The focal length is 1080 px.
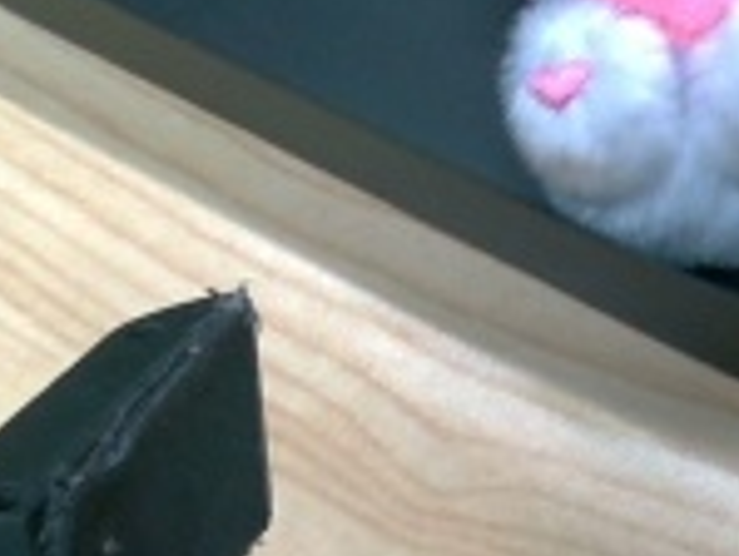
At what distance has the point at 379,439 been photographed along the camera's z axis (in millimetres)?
169

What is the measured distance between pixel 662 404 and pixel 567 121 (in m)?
0.052

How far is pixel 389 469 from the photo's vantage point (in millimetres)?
166

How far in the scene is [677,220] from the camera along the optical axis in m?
0.141

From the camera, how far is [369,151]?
0.542ft

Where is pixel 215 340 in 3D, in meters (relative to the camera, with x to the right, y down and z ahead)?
(-0.012, 0.005, 0.090)

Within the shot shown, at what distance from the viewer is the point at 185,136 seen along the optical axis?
0.649 ft

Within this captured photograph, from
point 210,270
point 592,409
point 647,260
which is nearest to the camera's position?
point 647,260

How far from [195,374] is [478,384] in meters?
0.088

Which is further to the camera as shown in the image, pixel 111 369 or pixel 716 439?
pixel 716 439

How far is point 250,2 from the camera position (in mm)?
205

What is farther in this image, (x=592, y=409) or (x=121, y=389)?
(x=592, y=409)

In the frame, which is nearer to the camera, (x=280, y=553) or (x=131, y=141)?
(x=280, y=553)

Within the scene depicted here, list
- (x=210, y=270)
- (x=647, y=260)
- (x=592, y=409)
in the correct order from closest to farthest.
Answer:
(x=647, y=260)
(x=592, y=409)
(x=210, y=270)

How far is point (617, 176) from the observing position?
136 mm

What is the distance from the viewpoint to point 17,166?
0.664 feet

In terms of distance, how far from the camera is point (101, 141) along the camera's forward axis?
0.660ft

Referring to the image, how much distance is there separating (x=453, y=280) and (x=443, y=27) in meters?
0.048

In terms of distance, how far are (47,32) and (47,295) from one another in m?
0.053

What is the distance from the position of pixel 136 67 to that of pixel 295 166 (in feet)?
0.107

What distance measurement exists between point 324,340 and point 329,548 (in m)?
0.033

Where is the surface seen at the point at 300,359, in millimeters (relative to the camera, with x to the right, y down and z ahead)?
(-10, 13, 177)

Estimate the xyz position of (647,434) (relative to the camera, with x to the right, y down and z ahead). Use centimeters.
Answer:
(4.2, 2.4, 16.0)
